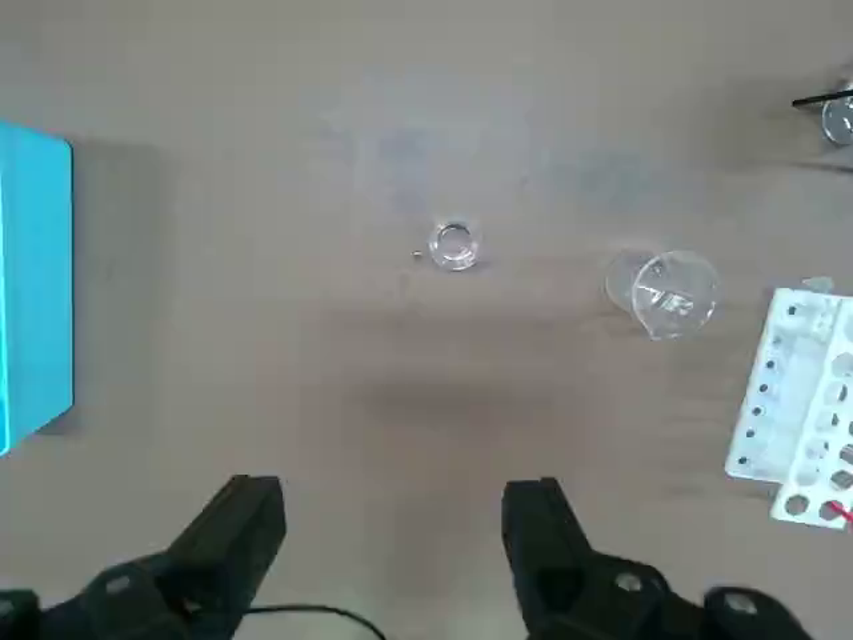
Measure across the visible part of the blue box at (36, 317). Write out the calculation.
True span ~ 30.4 cm
Edge pixels: (36, 132), (36, 430)
Span in pixels = 430 - 132 = 298 px
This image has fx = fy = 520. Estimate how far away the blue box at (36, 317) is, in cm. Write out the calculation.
Depth = focal length * true span / span in pixels = 520 * 30.4 / 298 = 53.0 cm
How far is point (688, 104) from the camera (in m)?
0.516
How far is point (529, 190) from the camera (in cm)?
53.7
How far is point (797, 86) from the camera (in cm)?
51.0
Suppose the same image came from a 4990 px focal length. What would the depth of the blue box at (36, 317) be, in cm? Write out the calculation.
Depth = focal length * true span / span in pixels = 4990 * 30.4 / 298 = 509.0 cm
